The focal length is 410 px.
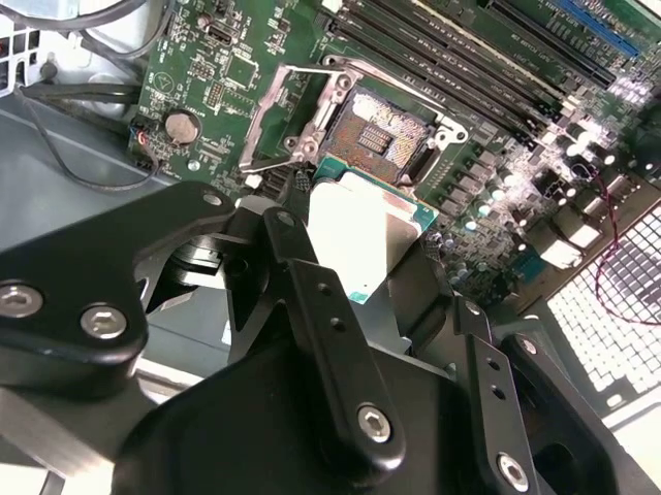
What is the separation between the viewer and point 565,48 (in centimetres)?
22.2

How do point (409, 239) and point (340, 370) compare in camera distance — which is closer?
point (340, 370)

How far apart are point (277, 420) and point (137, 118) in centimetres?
24.2

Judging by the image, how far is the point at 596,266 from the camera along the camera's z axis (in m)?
0.269

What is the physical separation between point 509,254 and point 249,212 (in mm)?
255

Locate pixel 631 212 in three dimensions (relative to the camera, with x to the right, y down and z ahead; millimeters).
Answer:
(193, -20, 259)

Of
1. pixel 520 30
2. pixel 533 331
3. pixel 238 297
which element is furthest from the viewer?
pixel 533 331

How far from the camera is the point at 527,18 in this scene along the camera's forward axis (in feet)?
0.699

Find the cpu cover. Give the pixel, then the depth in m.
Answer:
(281, 114), 0.258 m

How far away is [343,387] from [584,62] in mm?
245

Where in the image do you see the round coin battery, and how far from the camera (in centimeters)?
(183,126), 25.8 centimeters

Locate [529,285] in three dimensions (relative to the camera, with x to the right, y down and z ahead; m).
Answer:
(0.154, 0.031, 0.313)

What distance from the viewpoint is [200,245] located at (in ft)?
0.350

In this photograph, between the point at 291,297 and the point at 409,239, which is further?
the point at 409,239

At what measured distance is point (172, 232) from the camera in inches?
3.55

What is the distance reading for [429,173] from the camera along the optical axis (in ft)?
0.907

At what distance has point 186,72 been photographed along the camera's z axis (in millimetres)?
244

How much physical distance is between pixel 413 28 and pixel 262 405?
22.0 cm

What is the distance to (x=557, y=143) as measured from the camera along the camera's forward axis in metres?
0.263
